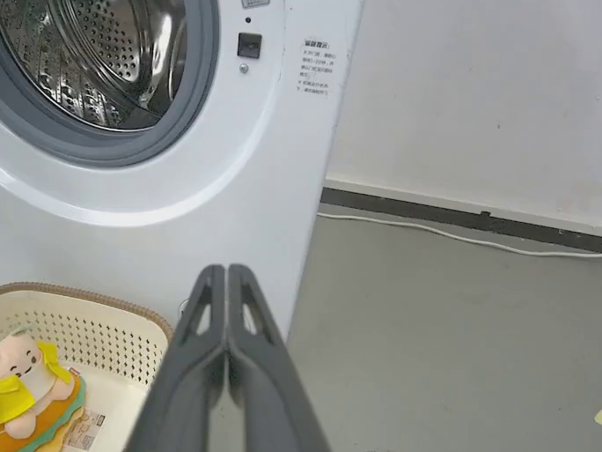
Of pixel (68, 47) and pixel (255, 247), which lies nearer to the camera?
Pixel (255, 247).

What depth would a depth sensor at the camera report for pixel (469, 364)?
78.5 centimeters.

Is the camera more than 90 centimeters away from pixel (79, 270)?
No.

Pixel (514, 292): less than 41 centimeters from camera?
No.

